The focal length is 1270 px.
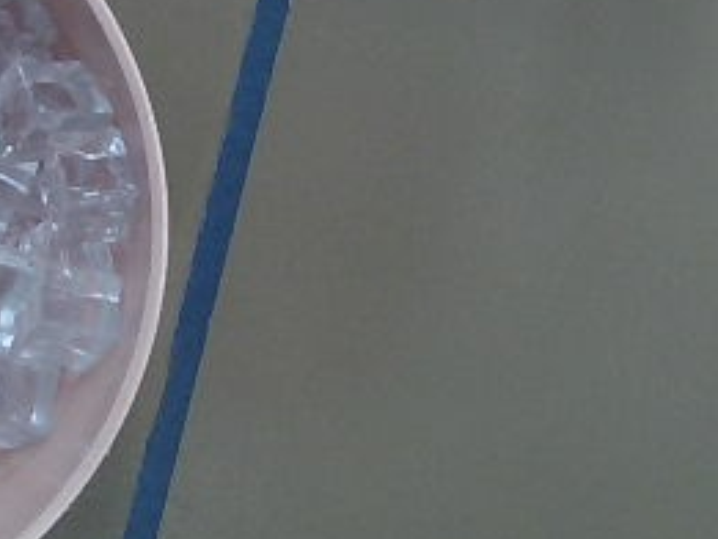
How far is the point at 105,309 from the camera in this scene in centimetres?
32.8

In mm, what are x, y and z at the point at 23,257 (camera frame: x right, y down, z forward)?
(-88, -3, 327)

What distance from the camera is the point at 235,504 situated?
0.391 meters

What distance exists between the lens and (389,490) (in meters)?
0.395

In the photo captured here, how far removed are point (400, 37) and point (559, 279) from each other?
8.8 centimetres

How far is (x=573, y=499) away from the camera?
0.401m

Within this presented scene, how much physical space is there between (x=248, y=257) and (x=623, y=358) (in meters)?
0.118

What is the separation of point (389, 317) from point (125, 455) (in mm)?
91

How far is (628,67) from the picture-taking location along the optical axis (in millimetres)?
393

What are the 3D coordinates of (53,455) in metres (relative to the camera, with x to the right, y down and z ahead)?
(-0.077, 0.047, 0.316)

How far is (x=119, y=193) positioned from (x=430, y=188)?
4.15 inches

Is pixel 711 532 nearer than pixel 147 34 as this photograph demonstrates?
No

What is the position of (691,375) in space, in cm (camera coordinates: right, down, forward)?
(10.0, 3.2, 40.2)

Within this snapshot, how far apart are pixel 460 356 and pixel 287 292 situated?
0.056 metres

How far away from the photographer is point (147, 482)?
388 mm

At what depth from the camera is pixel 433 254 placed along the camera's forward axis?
0.391 meters

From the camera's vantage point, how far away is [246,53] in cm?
38.1

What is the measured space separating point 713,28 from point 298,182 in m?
0.133

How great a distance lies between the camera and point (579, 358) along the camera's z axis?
0.398 metres
